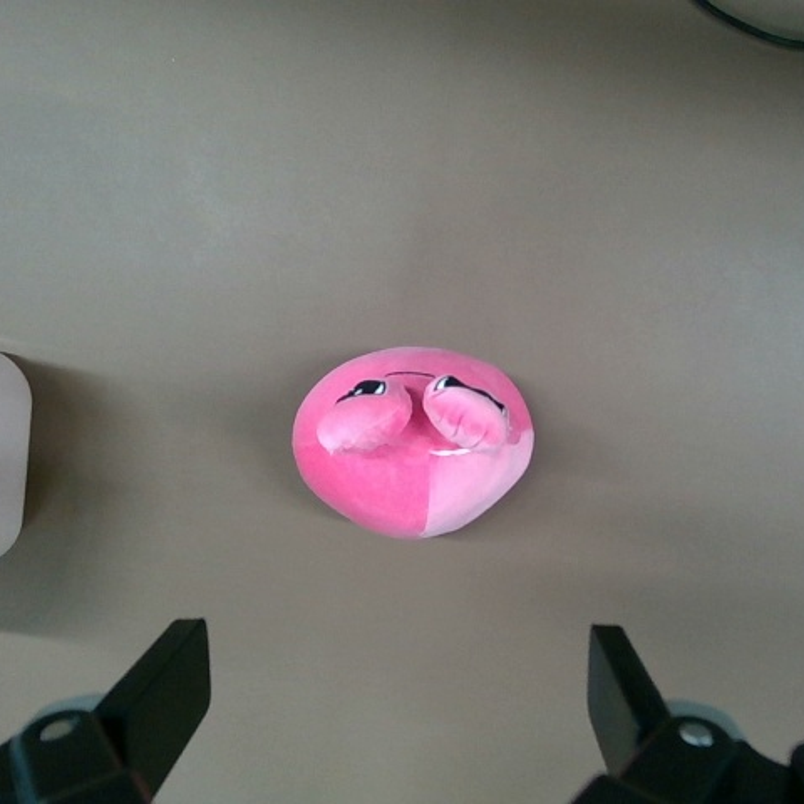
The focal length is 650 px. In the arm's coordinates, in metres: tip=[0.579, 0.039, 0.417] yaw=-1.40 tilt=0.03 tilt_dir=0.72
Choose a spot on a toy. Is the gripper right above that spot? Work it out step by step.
Toy: pixel (412, 436)
Going straight down, the gripper lands at: (434, 461)
Offset right in the picture ~ -0.013 m
Offset up in the picture ~ 0.018 m
Picture right, in the arm's axes = (cos(yaw), sin(yaw)) = (cos(-1.40), sin(-1.40)) = (0.170, -0.985)
Picture up, in the arm's axes = (-sin(yaw), cos(yaw)) = (0.985, 0.170)
Move = offset right * picture right + offset up * picture up = -0.013 * (0.170, -0.985) + 0.018 * (0.985, 0.170) = (0.016, 0.016) m
New position = tip + move = (0.579, 0.039) + (0.016, 0.016) = (0.595, 0.055) m
Distance to move = sqrt(0.016**2 + 0.016**2) = 0.023 m
Lined up (within 0.02 m)? 0.023 >= 0.02, so no
